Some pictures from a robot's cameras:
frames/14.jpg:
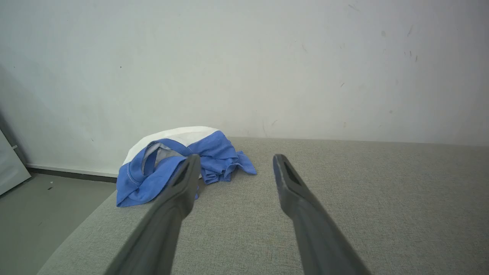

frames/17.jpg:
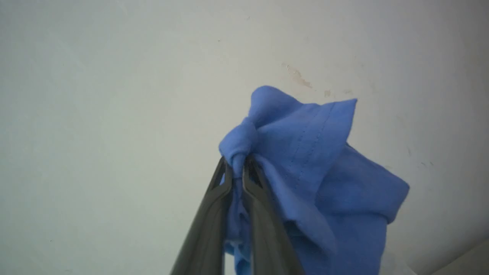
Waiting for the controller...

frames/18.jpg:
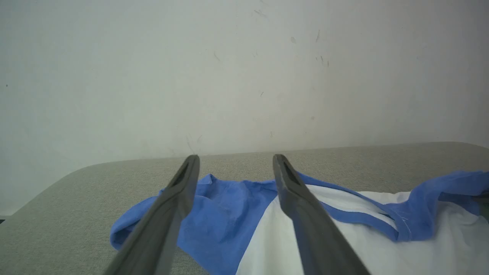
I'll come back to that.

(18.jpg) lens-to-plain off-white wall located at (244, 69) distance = 51.6 centimetres
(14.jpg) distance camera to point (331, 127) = 62.8 centimetres
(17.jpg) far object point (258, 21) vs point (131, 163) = Point (131, 163)
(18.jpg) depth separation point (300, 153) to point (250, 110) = 12.1 centimetres
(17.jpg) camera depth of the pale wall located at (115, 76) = 45.0 centimetres
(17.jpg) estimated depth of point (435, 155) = 42.2 centimetres
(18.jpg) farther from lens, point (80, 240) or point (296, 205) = Point (80, 240)
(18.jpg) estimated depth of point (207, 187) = 30.2 centimetres
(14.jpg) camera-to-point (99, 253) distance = 26.5 centimetres
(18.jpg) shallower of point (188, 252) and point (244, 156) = Point (188, 252)
